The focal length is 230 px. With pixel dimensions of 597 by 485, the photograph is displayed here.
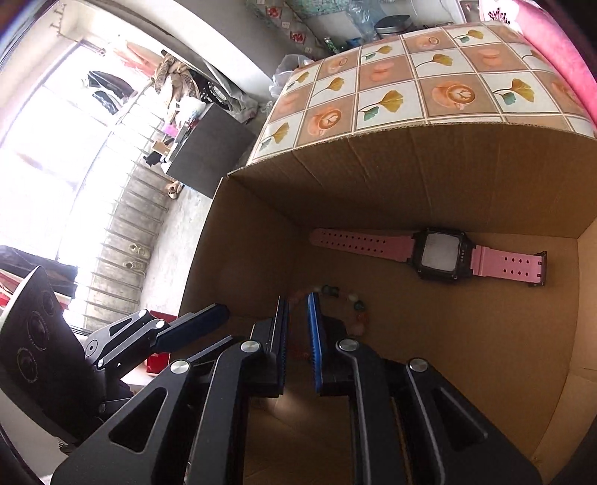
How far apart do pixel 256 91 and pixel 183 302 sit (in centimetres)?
182.6

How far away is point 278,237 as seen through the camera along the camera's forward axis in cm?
22.5

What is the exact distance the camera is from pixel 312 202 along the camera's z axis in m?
0.188

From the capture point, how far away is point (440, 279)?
0.486 ft

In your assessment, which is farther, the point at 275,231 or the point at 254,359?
the point at 275,231

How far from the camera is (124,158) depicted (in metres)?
1.713

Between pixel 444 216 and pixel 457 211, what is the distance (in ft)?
0.040

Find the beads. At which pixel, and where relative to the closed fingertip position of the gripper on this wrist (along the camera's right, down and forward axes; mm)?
[355,304], offset (49, 12, 57)

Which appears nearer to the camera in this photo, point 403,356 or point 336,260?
point 403,356

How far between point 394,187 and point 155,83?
224.3 cm

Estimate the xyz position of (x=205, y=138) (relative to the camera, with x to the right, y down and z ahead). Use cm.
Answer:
(-56.9, -67.8, 124.6)

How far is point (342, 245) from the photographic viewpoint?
0.724 ft

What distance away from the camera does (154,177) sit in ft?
6.604

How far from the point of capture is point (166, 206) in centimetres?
216.2

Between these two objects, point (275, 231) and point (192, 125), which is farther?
point (192, 125)

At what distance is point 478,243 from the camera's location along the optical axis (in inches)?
5.51

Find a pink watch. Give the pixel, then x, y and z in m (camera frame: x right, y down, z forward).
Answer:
(428,254), at (0.101, 0.006, 0.154)

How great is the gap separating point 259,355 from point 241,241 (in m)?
0.124

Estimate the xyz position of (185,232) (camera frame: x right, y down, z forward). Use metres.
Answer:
(-0.857, -0.107, 1.634)
